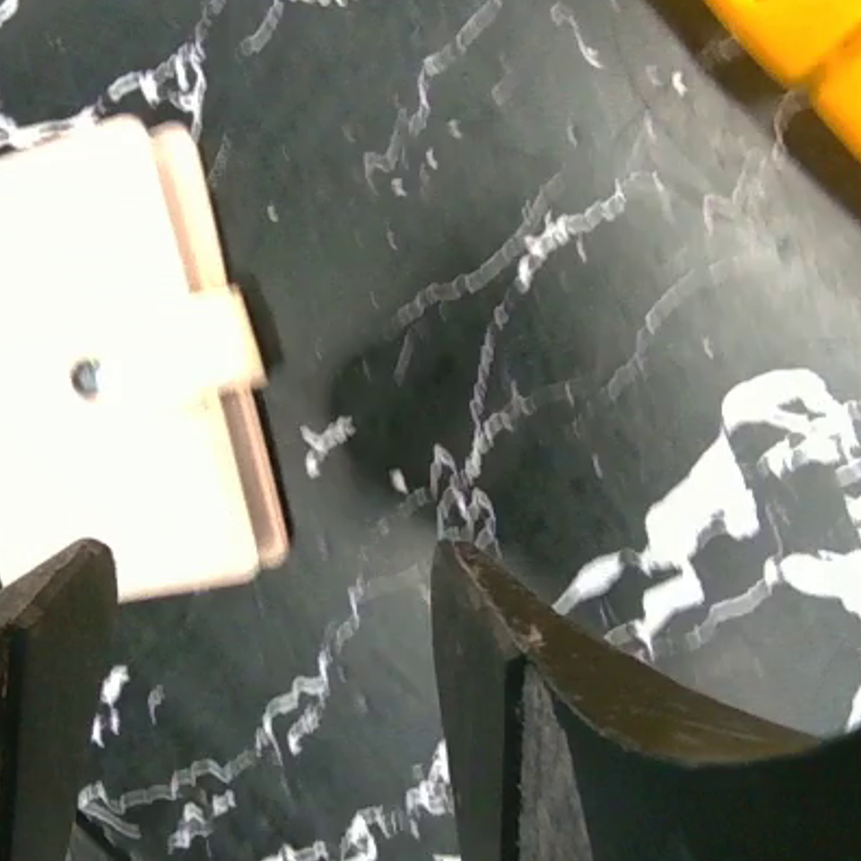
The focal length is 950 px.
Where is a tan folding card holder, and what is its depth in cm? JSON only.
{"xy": [92, 335], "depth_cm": 23.9}
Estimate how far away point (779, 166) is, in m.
0.188
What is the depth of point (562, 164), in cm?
20.2
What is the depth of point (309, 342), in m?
0.229
